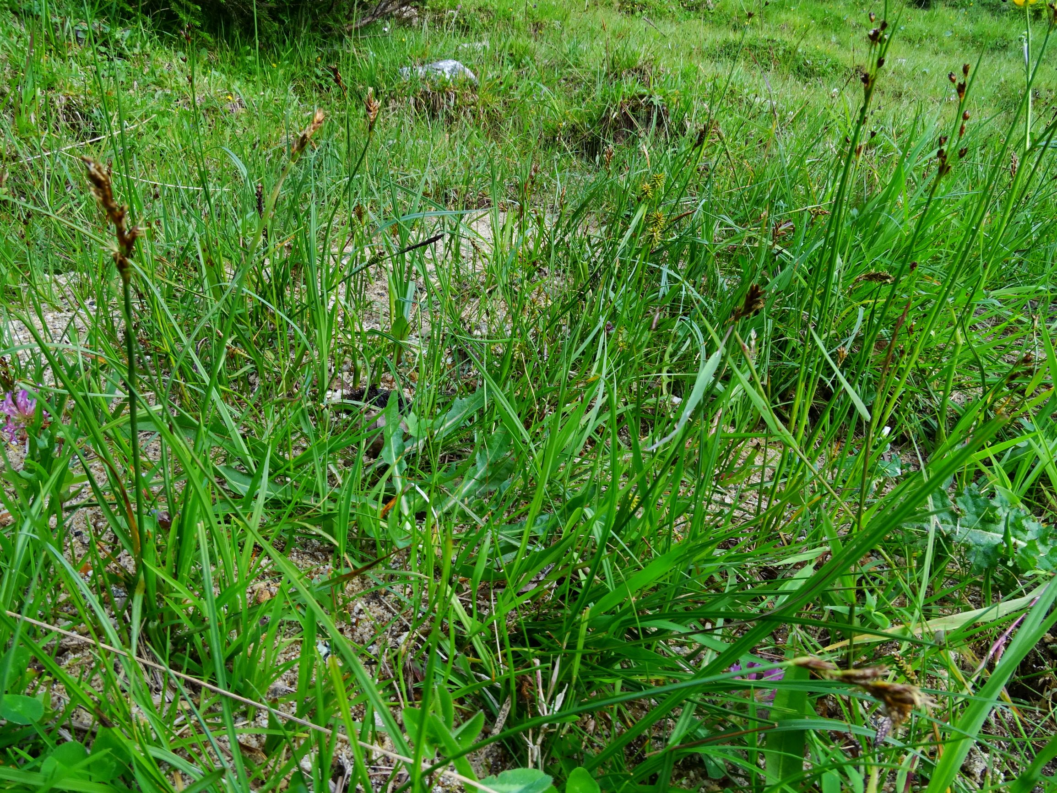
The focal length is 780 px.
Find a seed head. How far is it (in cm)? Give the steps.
Location: (112, 214)
Endpoints: (90, 158), (130, 276)
Size in pixels = sqrt((130 - 90)^2 + (276 - 158)^2) = 125 px
Actual size ≈ 3.4 cm
Depth = focal length * actual size / size in pixels = 780 * 3.4 / 125 = 21.2 cm
